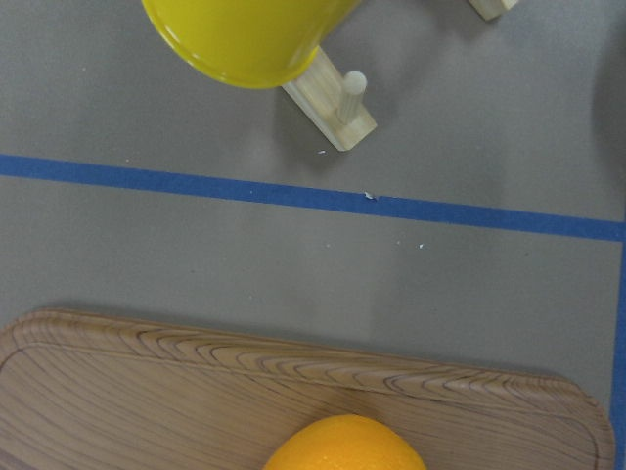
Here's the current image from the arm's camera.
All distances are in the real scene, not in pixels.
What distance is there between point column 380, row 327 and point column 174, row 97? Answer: Roughly 0.152 m.
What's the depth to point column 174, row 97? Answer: Roughly 0.223 m.
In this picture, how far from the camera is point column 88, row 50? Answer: Roughly 0.222 m.
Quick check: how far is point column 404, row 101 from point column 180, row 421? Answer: Roughly 0.186 m.
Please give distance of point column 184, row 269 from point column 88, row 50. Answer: Roughly 0.117 m.
